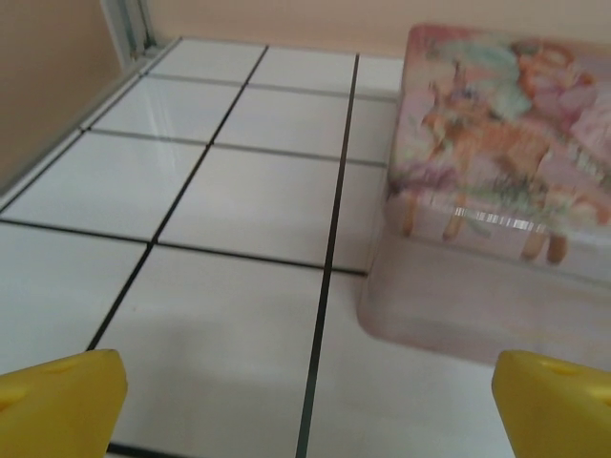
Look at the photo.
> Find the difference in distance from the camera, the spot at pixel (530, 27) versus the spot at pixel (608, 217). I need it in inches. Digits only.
11.3
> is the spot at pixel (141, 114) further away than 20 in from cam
Nope
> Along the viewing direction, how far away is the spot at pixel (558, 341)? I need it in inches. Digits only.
5.8
